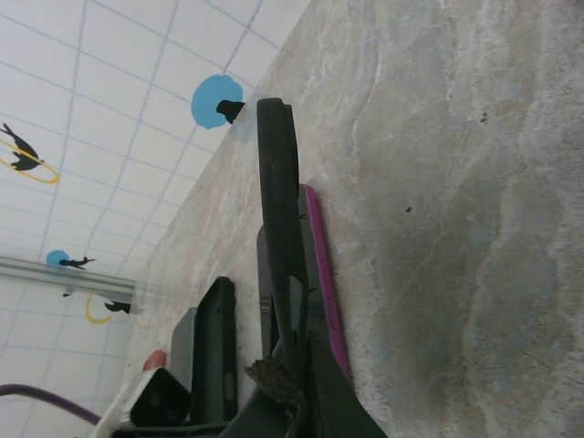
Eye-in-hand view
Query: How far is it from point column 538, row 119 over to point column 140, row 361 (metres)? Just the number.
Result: 0.595
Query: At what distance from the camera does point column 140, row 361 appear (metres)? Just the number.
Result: 0.552
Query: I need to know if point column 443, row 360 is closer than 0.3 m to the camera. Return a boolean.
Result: True
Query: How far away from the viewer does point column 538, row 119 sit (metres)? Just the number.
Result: 0.127
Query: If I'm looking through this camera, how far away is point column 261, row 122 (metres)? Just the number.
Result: 0.120
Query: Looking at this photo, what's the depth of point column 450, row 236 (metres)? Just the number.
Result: 0.145
